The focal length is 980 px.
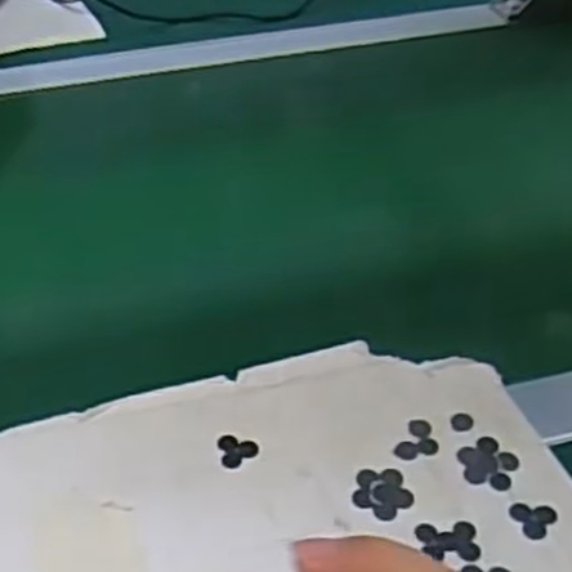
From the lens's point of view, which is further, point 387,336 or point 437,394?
point 387,336

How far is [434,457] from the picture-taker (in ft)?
1.503

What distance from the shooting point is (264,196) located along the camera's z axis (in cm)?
117.1

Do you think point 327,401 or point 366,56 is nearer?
point 327,401

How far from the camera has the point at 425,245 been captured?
1055 mm

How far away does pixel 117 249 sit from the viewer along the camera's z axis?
1.209m

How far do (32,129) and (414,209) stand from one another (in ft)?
1.555

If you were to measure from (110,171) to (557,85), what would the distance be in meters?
0.529

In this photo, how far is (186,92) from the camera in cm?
118.9

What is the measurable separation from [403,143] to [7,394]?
592 mm

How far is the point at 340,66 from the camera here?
1121 mm

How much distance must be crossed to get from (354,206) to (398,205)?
0.054 metres

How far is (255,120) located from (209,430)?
2.484ft

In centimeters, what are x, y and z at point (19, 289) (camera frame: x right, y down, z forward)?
(-33.7, 0.4, 122.2)

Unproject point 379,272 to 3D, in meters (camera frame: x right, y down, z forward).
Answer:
(0.103, -0.015, 1.095)

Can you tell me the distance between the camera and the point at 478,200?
103.0cm

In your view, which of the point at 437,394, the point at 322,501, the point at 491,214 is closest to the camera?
the point at 322,501

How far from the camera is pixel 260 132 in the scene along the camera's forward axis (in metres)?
1.174

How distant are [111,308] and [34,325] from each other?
0.106m

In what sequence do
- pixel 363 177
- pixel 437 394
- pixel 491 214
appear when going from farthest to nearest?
pixel 363 177 → pixel 491 214 → pixel 437 394

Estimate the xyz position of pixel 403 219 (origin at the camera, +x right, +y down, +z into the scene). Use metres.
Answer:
(0.128, -0.073, 1.085)

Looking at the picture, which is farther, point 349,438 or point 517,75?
point 517,75

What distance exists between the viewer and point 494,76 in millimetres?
1027
